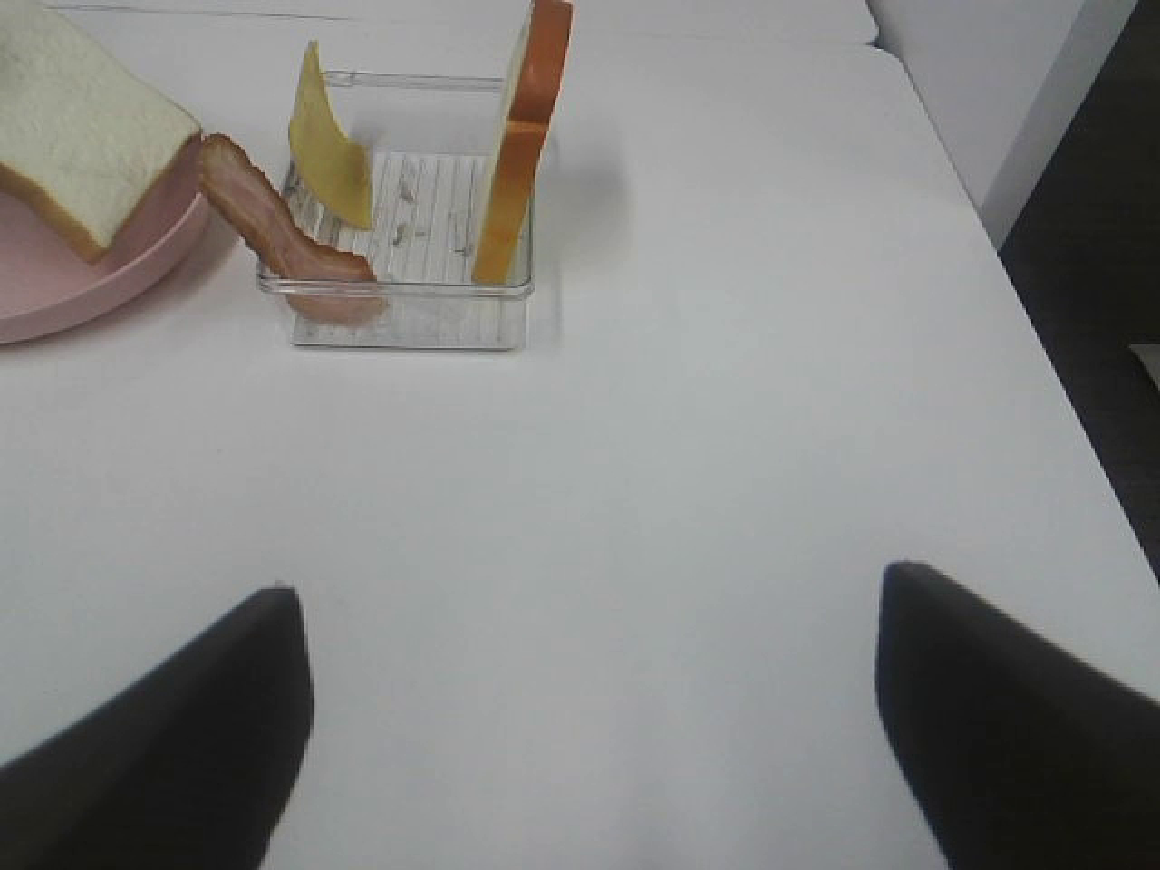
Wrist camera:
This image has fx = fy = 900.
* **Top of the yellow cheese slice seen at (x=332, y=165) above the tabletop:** 6 cm.
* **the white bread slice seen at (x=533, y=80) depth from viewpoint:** 41 cm.
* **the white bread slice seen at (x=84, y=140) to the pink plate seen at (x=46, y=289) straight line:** 8 cm.
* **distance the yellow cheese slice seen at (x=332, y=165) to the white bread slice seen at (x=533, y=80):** 16 cm.
